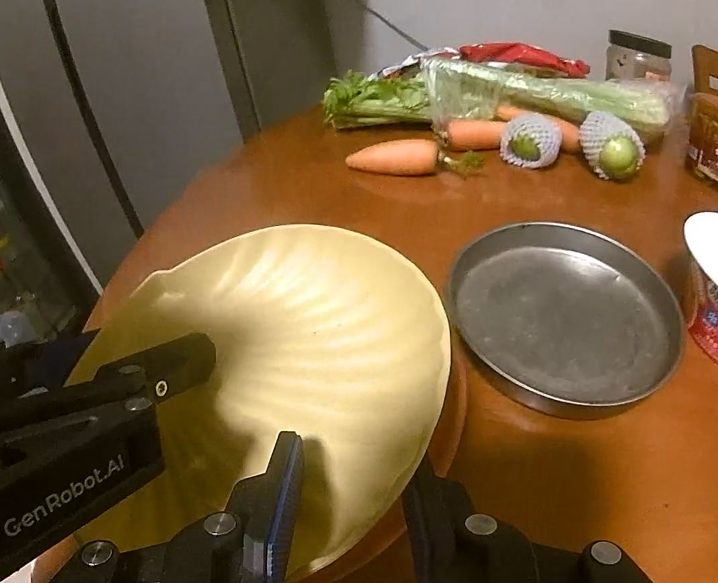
round flat-bottomed grey metal pan position in the image: (566, 315)
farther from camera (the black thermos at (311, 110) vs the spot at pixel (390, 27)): Can't see any black thermos.
